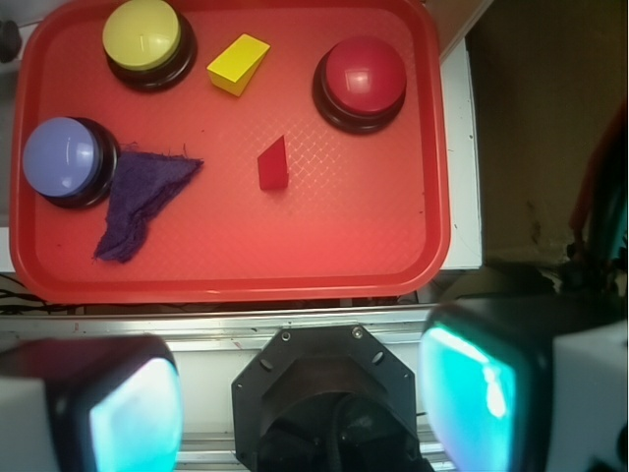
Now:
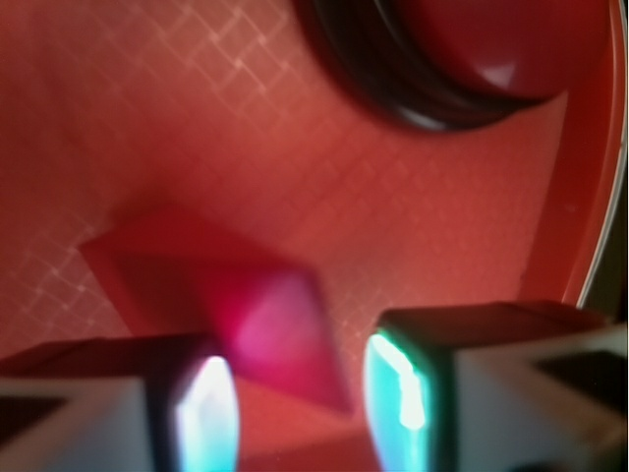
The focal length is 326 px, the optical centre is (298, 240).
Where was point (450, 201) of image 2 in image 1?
[377, 157]
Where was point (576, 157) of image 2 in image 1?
[427, 140]
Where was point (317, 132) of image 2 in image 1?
[329, 136]
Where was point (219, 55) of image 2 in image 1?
[302, 118]
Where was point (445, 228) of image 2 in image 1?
[377, 167]
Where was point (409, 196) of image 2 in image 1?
[361, 155]
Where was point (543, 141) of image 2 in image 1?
[411, 137]
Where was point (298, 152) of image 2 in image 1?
[323, 142]
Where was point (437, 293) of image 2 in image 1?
[380, 193]
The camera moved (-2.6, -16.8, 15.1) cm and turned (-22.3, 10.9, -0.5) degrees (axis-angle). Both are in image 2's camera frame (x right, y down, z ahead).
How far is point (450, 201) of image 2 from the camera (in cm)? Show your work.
Match in image 1: (377, 157)
Lens distortion: small
Without the rotation = (377, 157) rotated by (22.3, -10.9, 0.5) degrees = (323, 4)
Disparity in y = 4 - 201 = -197 px
Pixels from centre = 4 - 240 = -236 px
Depth = (focal length × move down - pixels from centre × move ahead) / disparity = (326 × (-16.8) - (-236) × 15.1) / (-197) = (-5476.8 - (-3563.6)) / (-197) = -1913.2 / (-197) = 9.7 cm
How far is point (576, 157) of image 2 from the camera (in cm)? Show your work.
Match in image 1: (427, 140)
Lens distortion: too large to triangulate
Depth by eye ≈ 9.9 cm
